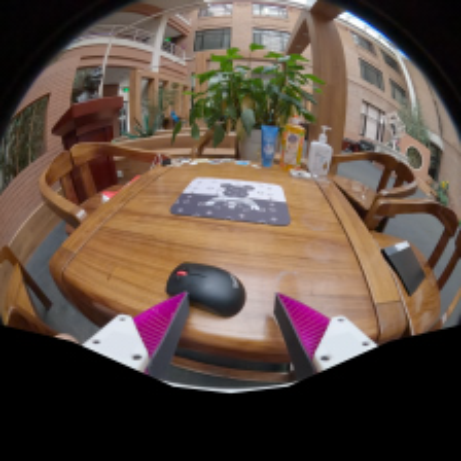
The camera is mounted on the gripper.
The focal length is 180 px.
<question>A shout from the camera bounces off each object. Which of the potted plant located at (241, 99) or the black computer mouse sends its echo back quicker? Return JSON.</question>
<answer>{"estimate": "the black computer mouse"}</answer>
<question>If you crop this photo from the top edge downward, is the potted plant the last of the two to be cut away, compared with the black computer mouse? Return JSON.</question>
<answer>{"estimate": "no"}</answer>
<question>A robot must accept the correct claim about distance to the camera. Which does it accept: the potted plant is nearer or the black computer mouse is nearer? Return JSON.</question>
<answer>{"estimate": "the black computer mouse is nearer"}</answer>
